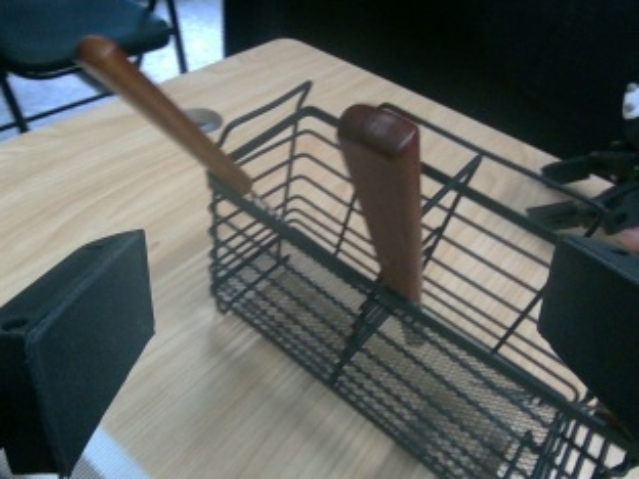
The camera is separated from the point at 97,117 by 16.9 inches.
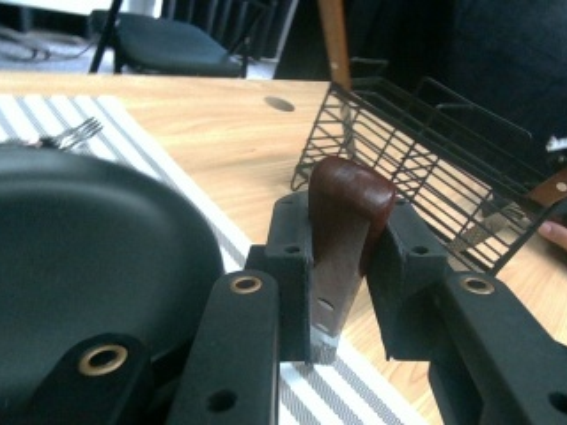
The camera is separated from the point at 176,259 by 10.4 inches.
